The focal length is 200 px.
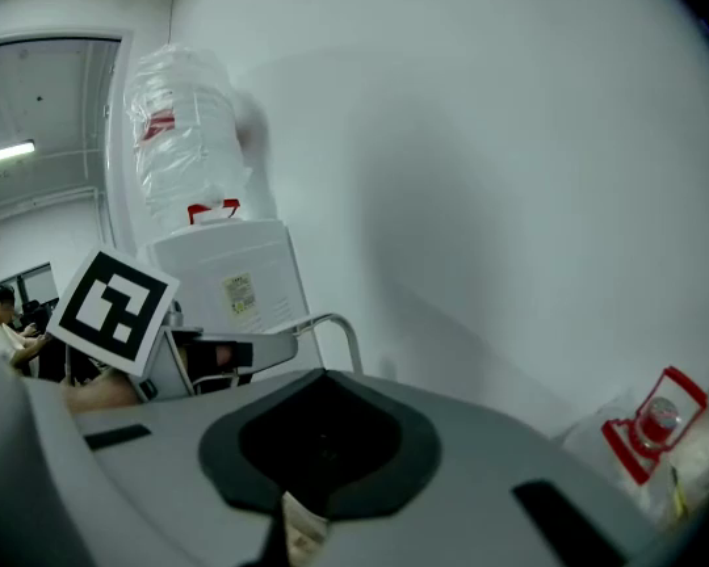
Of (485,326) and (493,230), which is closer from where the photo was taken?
(493,230)

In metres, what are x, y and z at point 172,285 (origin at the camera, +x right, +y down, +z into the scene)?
(-0.111, 0.002, 0.093)

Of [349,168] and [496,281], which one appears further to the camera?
[349,168]

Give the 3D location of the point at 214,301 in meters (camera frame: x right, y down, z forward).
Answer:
(-0.225, 0.030, 0.275)

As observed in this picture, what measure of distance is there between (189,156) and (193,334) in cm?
35.6

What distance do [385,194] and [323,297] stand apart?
0.820 feet

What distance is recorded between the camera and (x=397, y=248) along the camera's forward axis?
331 mm

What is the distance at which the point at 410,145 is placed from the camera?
264 millimetres

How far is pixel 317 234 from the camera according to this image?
391 mm

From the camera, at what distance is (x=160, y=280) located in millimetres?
89

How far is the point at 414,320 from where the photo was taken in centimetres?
36.1

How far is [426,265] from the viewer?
1.048 feet

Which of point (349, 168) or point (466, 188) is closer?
point (466, 188)

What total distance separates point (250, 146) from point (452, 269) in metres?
0.523

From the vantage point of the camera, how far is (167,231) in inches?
11.80

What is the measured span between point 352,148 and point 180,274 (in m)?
0.343

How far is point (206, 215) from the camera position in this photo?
292 mm

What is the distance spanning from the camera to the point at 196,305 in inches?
9.76

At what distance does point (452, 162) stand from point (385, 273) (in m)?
0.209

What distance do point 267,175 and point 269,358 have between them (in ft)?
1.365

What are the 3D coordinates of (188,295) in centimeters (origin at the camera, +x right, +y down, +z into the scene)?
(-24.6, 2.1, 23.7)
